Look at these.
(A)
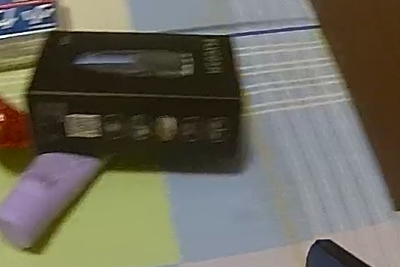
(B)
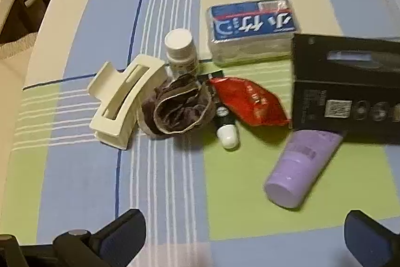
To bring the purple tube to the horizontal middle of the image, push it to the left.
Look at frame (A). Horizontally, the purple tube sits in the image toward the left.
